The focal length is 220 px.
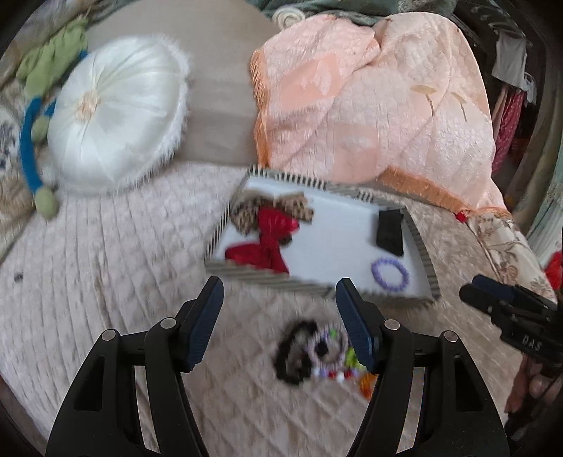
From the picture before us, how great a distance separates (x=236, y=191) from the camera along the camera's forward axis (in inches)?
13.10

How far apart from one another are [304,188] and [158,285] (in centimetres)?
30.6

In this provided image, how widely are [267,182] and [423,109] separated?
1.339ft

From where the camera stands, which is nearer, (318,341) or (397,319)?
(318,341)

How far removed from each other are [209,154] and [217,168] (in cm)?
5.4

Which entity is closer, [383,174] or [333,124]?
[333,124]

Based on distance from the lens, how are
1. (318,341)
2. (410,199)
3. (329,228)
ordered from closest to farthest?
(318,341), (329,228), (410,199)

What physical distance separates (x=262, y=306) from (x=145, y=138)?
1.124 feet

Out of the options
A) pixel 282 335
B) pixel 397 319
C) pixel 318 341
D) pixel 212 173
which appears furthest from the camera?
pixel 212 173

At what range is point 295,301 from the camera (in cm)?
25.2

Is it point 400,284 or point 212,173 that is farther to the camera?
point 212,173

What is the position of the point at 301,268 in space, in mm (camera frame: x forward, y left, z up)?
(287, -31, -51)

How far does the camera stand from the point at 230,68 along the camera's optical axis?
14.57 inches

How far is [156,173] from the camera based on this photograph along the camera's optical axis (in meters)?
0.405

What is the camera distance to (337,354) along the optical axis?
0.676 ft

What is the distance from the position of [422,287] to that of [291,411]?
0.870 ft

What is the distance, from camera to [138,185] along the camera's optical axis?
36.0 centimetres

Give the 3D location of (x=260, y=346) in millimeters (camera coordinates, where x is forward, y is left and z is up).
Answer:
(205, 19, -122)

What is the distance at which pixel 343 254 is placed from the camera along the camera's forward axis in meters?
0.318

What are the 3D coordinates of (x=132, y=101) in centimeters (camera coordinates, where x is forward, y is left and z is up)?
(27.3, 26.4, 23.2)

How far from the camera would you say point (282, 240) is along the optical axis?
29.9 centimetres

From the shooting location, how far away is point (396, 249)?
0.328m

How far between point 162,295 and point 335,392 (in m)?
0.223
